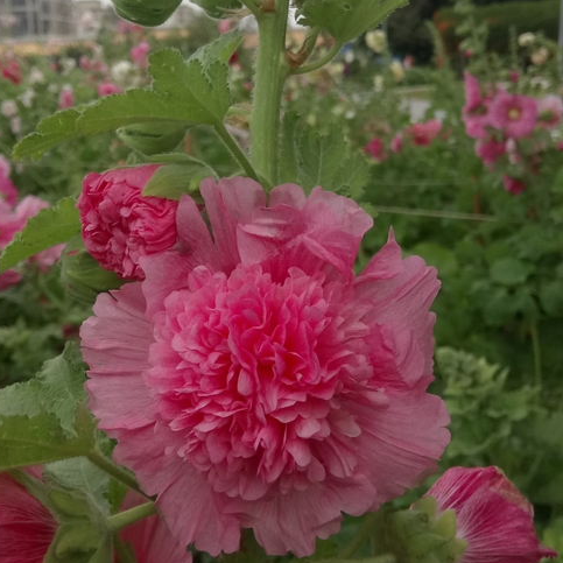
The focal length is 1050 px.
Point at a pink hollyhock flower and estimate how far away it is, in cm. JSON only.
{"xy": [267, 368], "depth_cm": 29.1}
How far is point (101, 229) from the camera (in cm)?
30.4
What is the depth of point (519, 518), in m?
0.320
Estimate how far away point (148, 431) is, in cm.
29.2
